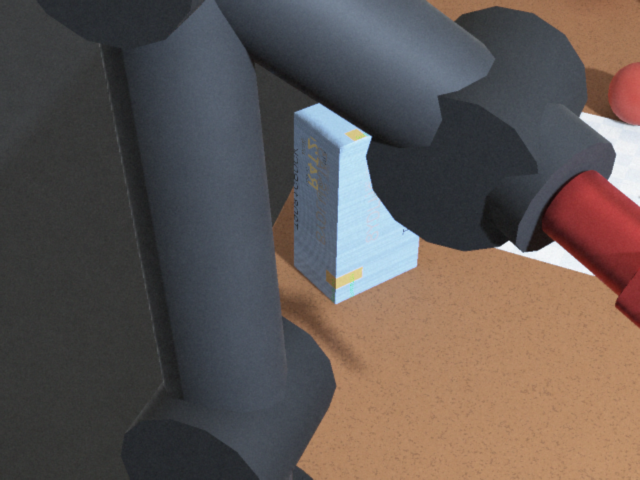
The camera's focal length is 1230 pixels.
Q: farther from camera: pixel 52,24 or the box at 342,210? Tell me briefly.
A: Comparing pixel 52,24 with the box at 342,210, the object at greater depth is pixel 52,24.
Q: What's the range from the camera to pixel 633,92 (inches)? Tell me briefly.
A: The estimated depth of pixel 633,92 from the camera is 50.5 in.
Q: If you stretched a string from the box at 342,210 straight to pixel 450,302, how long would it be (inches)? Tell me briefly.
A: The box at 342,210 and pixel 450,302 sit about 5.6 in from each other.
